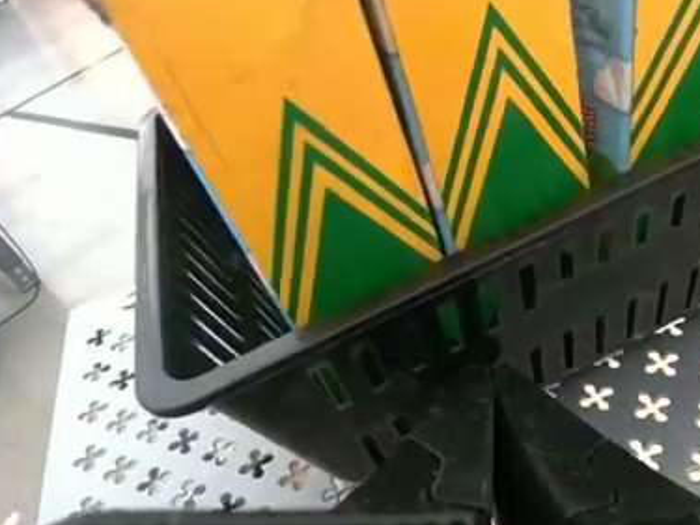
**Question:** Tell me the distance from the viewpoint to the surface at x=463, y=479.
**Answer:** 6.3 cm

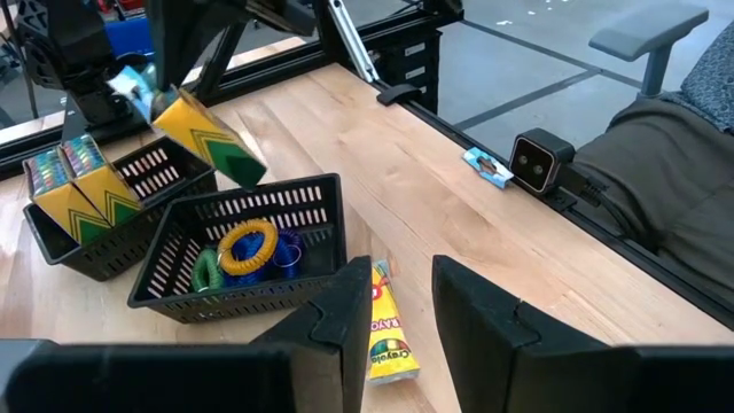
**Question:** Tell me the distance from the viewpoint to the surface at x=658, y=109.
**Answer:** 68.6 cm

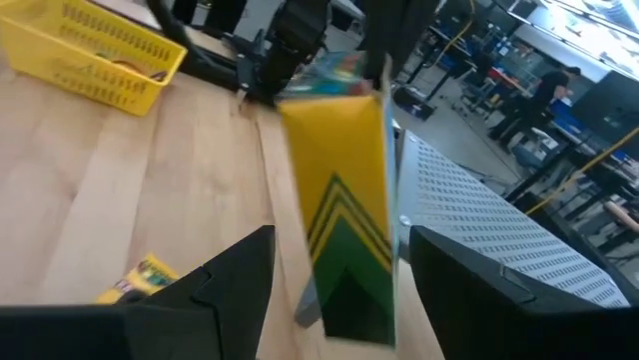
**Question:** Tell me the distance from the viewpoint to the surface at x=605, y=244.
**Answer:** 240.2 cm

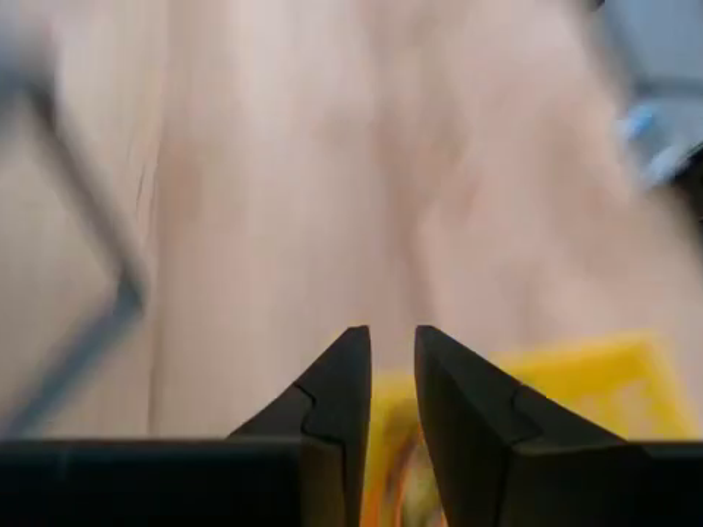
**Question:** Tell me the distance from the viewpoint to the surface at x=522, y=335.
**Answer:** 25.4 cm

